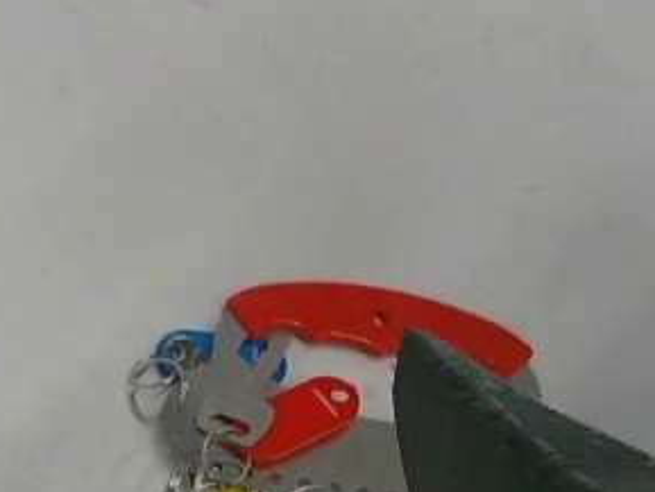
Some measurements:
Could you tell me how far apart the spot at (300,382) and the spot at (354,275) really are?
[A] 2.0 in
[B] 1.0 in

[A] 2.0 in

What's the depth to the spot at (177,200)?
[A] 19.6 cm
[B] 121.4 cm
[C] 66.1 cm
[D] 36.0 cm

[D] 36.0 cm

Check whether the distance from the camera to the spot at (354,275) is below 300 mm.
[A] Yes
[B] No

[B] No

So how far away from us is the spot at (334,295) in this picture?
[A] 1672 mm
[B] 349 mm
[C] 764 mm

[B] 349 mm

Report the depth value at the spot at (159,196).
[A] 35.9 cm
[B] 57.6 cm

[A] 35.9 cm

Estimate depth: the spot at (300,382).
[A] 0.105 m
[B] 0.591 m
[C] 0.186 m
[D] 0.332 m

[D] 0.332 m

